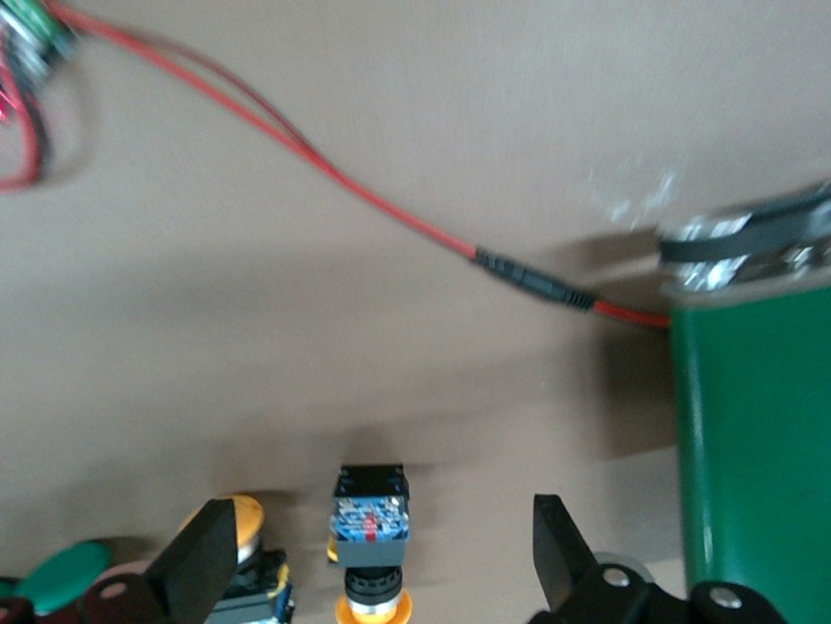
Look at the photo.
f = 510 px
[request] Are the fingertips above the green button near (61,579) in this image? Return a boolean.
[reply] True
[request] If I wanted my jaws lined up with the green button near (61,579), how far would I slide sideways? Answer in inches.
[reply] 6.3 inches left
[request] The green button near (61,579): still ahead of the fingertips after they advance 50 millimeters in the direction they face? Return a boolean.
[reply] True
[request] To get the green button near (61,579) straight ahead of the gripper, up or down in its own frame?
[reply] Down
